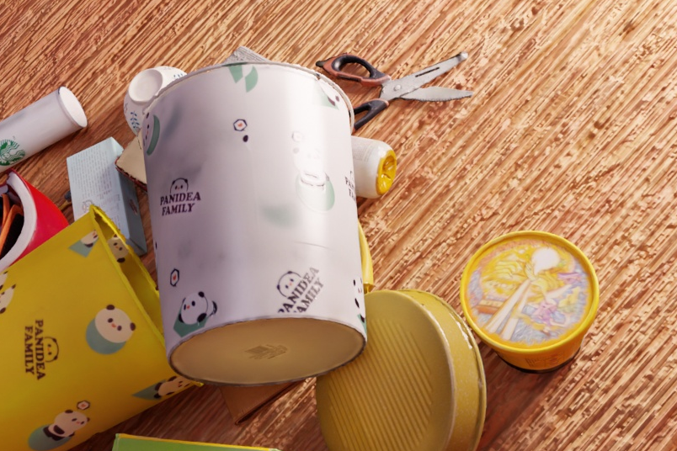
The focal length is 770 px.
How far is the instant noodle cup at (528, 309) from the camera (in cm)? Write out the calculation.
Edges: (530, 231), (531, 371)
Real size ≈ 13.3 cm
Size in the image = √((531 - 530)² + (371 - 231)²) = 140 px
Depth = focal length × real size / size in the image = 770 × 13.3 / 140 = 73.2 cm
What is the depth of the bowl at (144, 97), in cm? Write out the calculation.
Edges: (181, 69), (132, 132)
Real size ≈ 11.1 cm
Size in the image = √((181 - 132)² + (132 - 69)²) = 80 px
Depth = focal length × real size / size in the image = 770 × 11.1 / 80 = 106.8 cm
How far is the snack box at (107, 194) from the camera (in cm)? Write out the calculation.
Edges: (113, 138), (136, 253)
Real size ≈ 15.7 cm
Size in the image = √((136 - 113)² + (253 - 138)²) = 117 px
Depth = focal length × real size / size in the image = 770 × 15.7 / 117 = 103.3 cm
